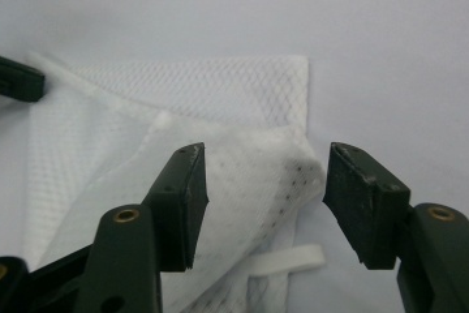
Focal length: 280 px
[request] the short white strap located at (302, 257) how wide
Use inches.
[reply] roughly 0.4 in
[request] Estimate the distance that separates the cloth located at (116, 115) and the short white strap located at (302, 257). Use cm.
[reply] That's roughly 17.8 cm.
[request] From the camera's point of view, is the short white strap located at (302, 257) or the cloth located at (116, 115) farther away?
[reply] The cloth is farther.
